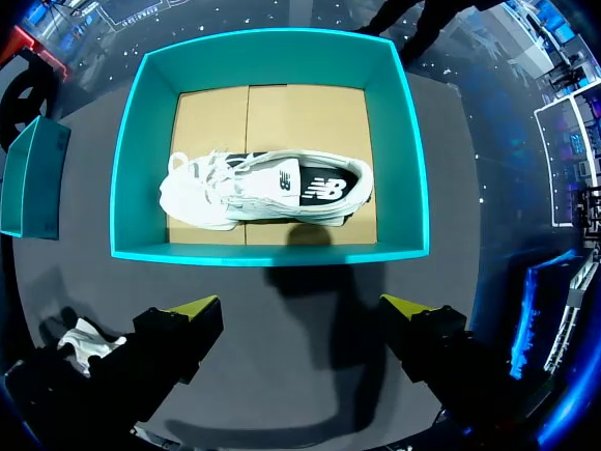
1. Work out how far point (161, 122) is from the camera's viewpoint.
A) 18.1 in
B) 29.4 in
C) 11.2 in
C
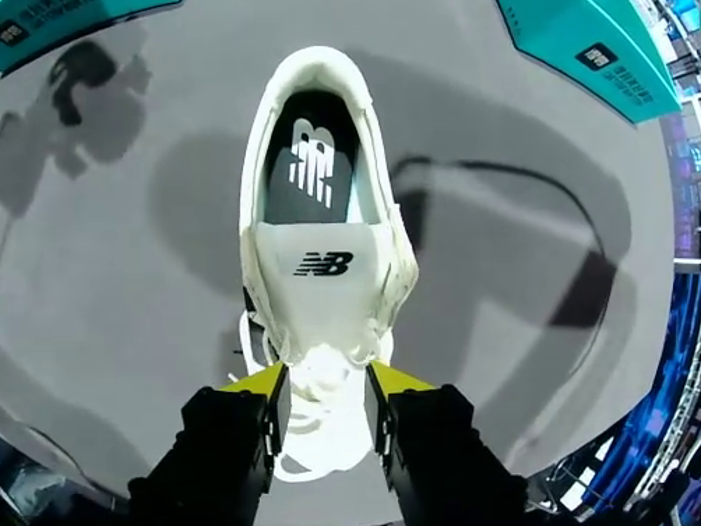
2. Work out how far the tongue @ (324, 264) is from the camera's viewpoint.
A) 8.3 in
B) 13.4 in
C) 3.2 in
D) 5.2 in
D
